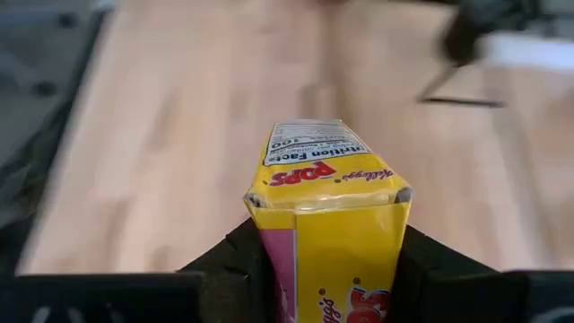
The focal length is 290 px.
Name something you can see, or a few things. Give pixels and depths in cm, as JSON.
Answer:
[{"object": "yellow cereal box", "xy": [327, 206], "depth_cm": 6.4}]

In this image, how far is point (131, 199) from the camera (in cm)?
36.8

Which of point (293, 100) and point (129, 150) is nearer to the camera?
point (129, 150)

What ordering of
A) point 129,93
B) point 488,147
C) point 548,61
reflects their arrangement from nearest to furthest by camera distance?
point 548,61 → point 129,93 → point 488,147

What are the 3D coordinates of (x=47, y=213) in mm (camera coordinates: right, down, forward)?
(-299, 62, 350)

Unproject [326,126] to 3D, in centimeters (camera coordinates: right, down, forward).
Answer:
(1.3, -1.3, 11.0)

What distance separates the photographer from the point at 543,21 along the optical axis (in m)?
0.45

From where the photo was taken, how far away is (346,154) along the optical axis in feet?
0.28

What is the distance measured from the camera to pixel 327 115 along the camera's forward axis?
0.45 meters

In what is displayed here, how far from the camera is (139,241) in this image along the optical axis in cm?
35.2

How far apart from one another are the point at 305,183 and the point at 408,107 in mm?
450

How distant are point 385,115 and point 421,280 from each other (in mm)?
428

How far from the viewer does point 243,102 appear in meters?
0.44

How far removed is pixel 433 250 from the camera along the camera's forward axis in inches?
2.65

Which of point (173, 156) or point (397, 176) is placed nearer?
point (397, 176)

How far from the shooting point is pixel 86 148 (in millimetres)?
384

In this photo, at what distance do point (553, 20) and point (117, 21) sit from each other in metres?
0.68

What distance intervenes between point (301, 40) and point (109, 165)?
0.35 m
